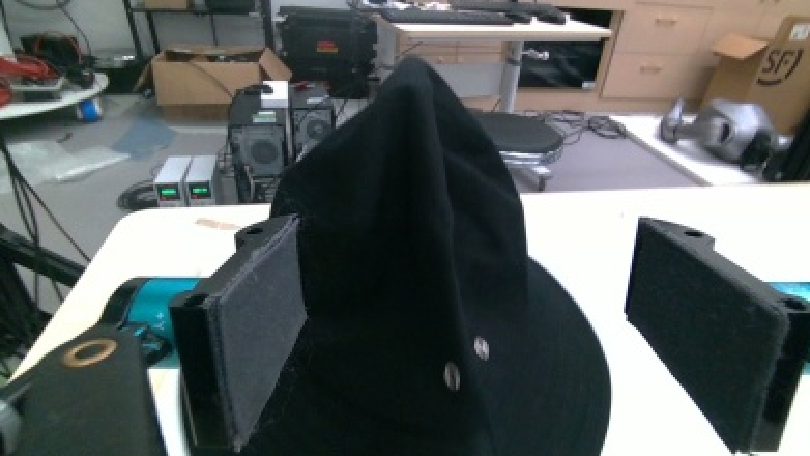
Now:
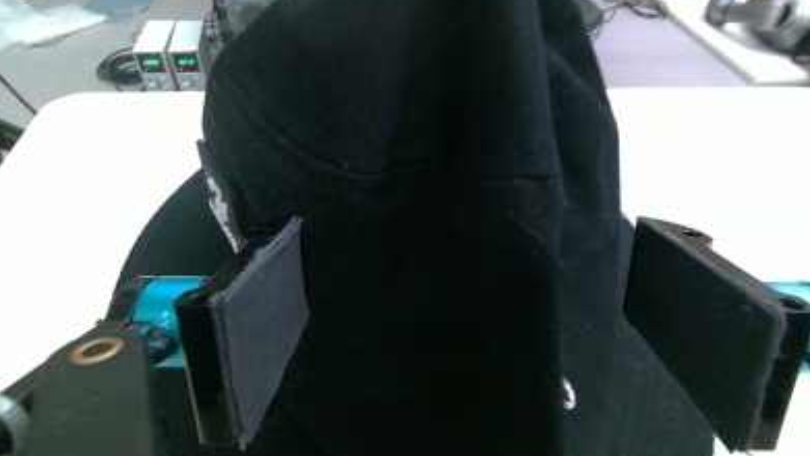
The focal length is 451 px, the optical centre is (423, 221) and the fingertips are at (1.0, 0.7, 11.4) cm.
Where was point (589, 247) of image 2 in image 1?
[501, 274]
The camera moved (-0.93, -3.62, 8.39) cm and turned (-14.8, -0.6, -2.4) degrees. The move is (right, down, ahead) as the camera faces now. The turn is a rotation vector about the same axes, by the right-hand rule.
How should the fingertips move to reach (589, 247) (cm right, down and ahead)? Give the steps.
Match in image 1: (501, 274)
Lens distortion: small
Corrected for the turn = (501, 274) rotated by (14.8, 0.6, 2.4) degrees = (506, 160)
Shift in y = 160 - 247 = -87 px
Pixels from centre = 160 - 221 = -61 px
Depth = (focal length * move down - pixels from centre * move ahead) / shift = (451 * (-3.62) - (-61) * 8.39) / (-87) = (-1632.62 - (-511.79)) / (-87) = -1120.83 / (-87) = 12.9 cm
Right of the camera = (x - centre x) * depth / focal length = (589 - 423) * 12.9 / 451 = 4.7 cm
Down from the camera = (y - centre y) * depth / focal length = (247 - 221) * 12.9 / 451 = 0.7 cm
Offset = (right, down, depth) - fingertips = (4.7, 0.7, 12.9) - (1.0, 0.7, 11.4) = (3.7, 0.0, 1.5) cm
Between the fingers? maybe
